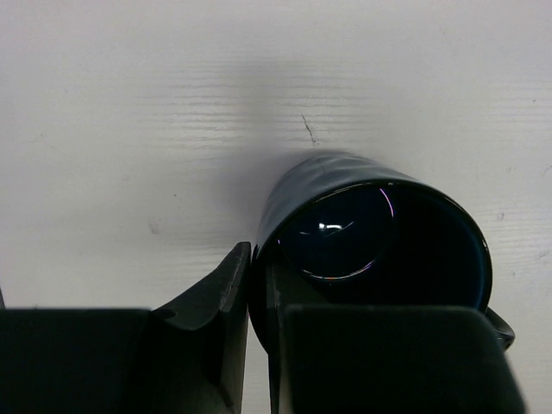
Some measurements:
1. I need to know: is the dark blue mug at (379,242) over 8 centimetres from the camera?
Yep.
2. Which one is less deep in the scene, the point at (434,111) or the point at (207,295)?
The point at (207,295).
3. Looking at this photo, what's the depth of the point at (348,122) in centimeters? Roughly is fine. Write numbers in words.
Nineteen centimetres.
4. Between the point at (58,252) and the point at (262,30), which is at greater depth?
The point at (58,252).
